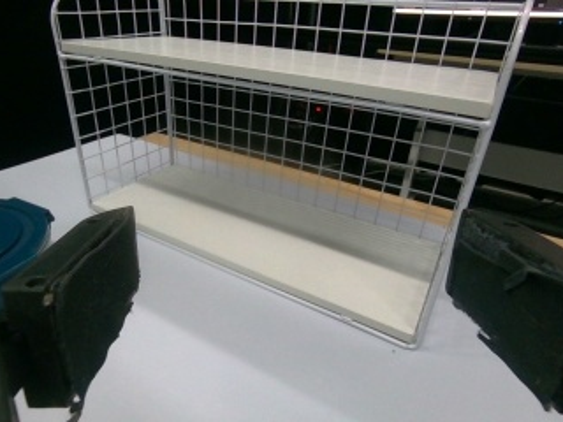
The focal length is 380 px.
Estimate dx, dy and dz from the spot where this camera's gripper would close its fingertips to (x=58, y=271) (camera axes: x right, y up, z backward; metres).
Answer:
(-0.041, -0.005, 0.046)

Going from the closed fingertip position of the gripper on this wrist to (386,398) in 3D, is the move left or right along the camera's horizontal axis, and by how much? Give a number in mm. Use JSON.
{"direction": "right", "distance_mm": 74}

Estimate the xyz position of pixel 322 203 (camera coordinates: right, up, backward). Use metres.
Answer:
(0.054, 0.011, -0.519)

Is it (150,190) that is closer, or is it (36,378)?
(36,378)

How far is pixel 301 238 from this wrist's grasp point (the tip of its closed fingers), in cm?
31.7

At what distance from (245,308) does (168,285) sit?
8.0cm

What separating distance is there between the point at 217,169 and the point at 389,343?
1.214ft

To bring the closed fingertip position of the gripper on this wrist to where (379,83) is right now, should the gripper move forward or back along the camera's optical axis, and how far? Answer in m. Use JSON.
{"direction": "forward", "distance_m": 0.161}

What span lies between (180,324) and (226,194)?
0.22 metres

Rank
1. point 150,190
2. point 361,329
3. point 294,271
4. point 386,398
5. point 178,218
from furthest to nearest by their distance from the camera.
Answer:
point 150,190 > point 178,218 > point 294,271 > point 361,329 > point 386,398

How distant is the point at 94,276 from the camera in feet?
0.25

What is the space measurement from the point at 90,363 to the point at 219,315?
266mm

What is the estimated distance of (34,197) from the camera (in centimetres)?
48.4

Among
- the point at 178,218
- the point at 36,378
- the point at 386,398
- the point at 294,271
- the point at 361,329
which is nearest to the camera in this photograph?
the point at 36,378

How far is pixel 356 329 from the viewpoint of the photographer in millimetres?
334

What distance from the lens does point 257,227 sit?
0.44 metres

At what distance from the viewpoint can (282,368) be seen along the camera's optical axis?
291 mm

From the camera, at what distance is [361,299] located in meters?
0.35

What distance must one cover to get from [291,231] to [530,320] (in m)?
0.37

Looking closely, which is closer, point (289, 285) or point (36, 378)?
point (36, 378)

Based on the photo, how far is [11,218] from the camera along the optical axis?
12.40 inches

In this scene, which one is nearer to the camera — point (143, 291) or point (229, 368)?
point (229, 368)

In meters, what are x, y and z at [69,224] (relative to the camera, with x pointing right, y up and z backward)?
(-0.252, -0.016, -0.436)

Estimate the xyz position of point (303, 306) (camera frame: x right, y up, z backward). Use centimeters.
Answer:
(2.0, -8.8, -35.4)

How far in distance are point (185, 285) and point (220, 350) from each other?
8.6cm

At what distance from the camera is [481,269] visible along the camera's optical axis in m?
0.08

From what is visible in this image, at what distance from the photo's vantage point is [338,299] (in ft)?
1.14
